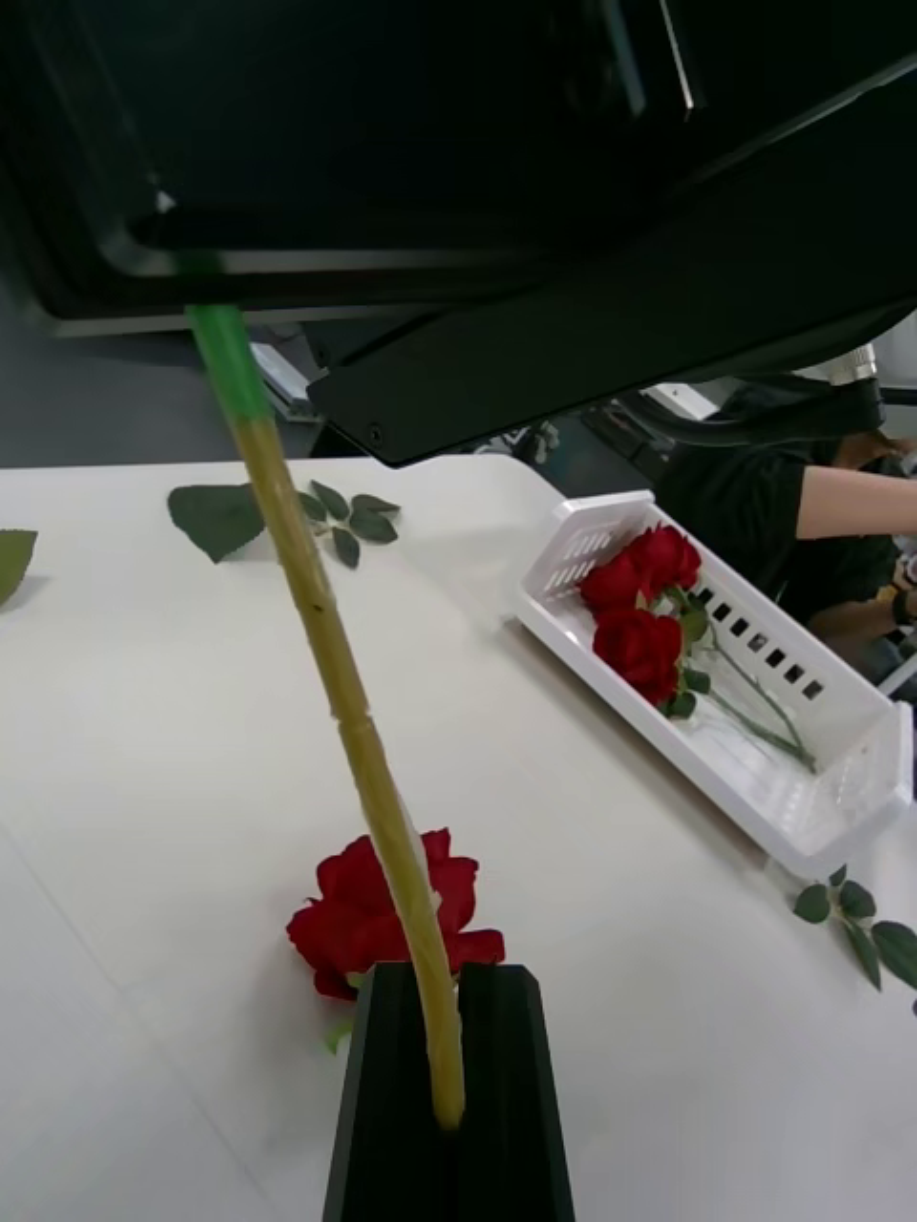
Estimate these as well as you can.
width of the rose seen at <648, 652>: 3.0 inches.
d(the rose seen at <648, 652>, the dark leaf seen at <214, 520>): 15.0 inches.
